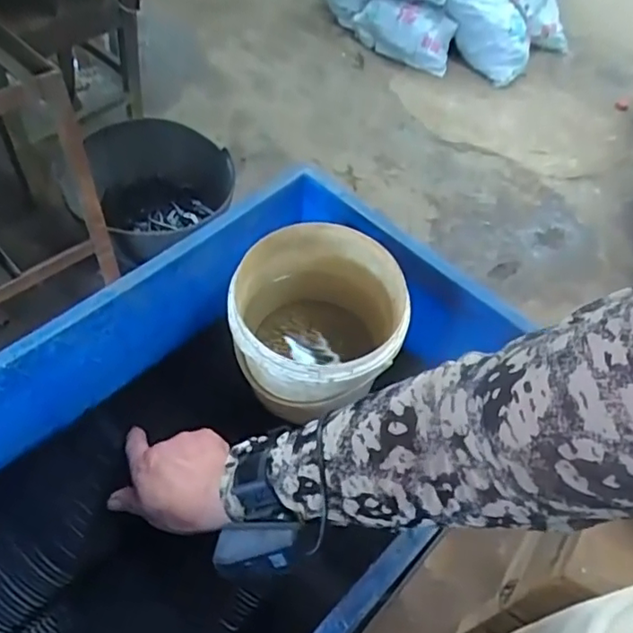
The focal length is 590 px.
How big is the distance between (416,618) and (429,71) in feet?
6.613

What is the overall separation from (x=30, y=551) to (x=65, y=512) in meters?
0.041

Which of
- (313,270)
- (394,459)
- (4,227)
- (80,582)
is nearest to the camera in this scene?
(394,459)

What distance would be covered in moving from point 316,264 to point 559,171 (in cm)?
175.5

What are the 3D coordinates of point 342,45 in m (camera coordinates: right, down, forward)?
(0.108, -1.109, 2.416)

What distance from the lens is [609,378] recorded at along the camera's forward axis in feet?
0.693

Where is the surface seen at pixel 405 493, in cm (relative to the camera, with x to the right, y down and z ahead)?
(5.1, 10.2, 33.9)

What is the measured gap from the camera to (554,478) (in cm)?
24.5

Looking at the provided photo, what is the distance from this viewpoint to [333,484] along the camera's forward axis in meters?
0.364

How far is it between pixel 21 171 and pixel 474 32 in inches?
72.78

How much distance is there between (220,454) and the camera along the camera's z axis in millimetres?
513

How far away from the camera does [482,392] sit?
0.900ft

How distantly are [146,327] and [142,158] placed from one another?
1.107 metres

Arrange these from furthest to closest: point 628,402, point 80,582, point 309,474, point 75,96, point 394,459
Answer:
point 75,96 → point 80,582 → point 309,474 → point 394,459 → point 628,402

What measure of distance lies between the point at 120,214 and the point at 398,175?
894 mm

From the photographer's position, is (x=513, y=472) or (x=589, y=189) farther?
(x=589, y=189)

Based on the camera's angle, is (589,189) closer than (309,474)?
No

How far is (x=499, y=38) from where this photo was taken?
7.967ft

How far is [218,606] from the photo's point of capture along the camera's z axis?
1.682ft

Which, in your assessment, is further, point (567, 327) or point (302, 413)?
point (302, 413)

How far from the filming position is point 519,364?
0.261 meters

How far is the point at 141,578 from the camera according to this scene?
1.711ft

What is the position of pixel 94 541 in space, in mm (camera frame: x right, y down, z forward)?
(-199, 202, 531)
